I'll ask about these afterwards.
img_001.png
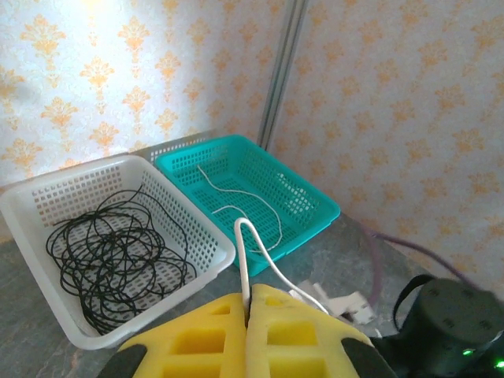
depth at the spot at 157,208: 64.4 centimetres
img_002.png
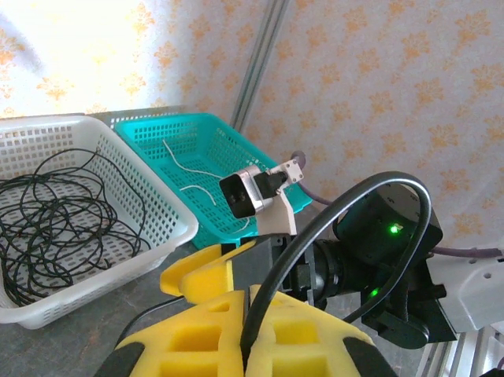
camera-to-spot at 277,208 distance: 26.3 centimetres
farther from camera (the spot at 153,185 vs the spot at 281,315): the spot at 153,185
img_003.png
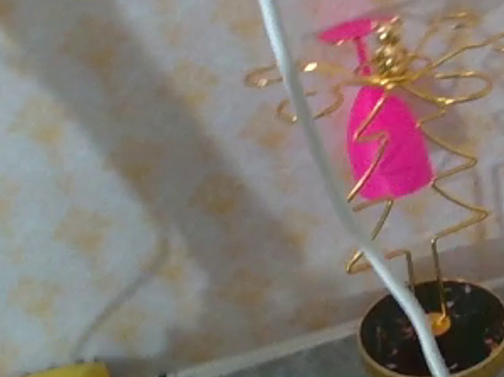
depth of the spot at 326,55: 66.4 centimetres
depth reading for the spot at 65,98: 66.7 centimetres
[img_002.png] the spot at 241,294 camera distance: 8.5 centimetres
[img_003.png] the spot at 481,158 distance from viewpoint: 73.0 centimetres
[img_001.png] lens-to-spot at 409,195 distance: 74.0 centimetres
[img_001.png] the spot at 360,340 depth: 6.2 centimetres
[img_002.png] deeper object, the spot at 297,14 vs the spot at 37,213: the spot at 297,14
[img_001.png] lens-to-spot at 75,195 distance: 60.9 centimetres
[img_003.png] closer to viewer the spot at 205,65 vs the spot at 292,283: the spot at 205,65
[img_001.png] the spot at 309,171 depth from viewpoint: 93.1 centimetres
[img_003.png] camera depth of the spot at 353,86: 68.1 centimetres
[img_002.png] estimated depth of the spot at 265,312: 6.9 centimetres
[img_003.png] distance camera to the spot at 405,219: 75.5 centimetres
